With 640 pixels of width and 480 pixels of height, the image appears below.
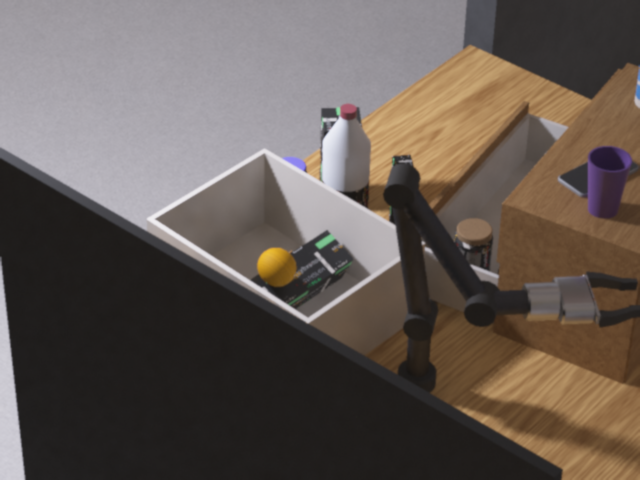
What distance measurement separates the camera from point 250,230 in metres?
3.711

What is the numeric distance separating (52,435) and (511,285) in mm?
862

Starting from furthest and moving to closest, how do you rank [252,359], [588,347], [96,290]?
[588,347]
[96,290]
[252,359]

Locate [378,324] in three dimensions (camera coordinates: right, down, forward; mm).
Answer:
(104, 150, 3436)

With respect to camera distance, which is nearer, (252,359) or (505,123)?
(252,359)

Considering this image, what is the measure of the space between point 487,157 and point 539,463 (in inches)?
46.92

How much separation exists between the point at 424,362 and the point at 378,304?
141 millimetres

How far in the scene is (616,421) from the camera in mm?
3330

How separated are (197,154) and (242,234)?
1337mm

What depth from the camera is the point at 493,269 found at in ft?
11.892

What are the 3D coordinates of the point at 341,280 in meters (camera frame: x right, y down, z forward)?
(0.040, 0.075, 3.604)

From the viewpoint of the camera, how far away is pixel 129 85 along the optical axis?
17.205 ft

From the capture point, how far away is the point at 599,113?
3.534 m

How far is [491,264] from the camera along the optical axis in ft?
11.929

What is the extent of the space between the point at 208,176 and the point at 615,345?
1.795 metres

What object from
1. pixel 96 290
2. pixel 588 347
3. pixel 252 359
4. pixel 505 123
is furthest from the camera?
pixel 505 123

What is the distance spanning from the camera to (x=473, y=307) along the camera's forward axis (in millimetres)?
3103

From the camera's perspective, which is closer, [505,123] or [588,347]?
[588,347]

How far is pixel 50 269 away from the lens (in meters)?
3.200

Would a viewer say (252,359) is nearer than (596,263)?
Yes

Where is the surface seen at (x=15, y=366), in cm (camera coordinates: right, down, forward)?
(-54.1, 22.5, 344.0)

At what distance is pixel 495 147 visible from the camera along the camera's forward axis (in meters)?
3.741

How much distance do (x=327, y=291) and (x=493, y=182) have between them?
43.2cm
